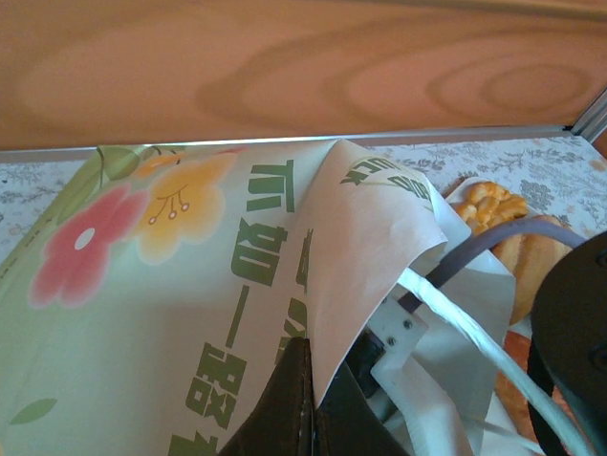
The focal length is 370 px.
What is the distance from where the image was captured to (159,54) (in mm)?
412

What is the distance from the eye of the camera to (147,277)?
184 mm

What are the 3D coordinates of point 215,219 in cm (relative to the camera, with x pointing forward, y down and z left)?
(17.6, -0.4, 4.2)

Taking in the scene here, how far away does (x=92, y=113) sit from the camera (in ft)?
1.45

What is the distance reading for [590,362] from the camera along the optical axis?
0.233 feet

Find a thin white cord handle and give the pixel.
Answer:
[466,329]

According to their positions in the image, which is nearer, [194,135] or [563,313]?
[563,313]

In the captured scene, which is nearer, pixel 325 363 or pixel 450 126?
pixel 325 363

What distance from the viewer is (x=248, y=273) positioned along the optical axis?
0.16m

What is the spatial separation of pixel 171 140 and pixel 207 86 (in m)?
0.09

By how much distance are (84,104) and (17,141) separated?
0.10 m

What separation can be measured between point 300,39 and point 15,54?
0.985ft

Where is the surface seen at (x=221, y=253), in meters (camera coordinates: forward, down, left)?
(0.170, 0.012, 0.037)

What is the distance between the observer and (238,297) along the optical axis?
15.9 cm

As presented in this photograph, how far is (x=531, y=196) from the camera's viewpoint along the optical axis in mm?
540

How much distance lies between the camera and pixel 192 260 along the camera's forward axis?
17.6 centimetres

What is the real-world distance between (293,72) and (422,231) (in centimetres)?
42.7

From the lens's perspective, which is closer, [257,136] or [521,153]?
[257,136]

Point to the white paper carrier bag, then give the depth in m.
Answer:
(217, 314), 0.162 m
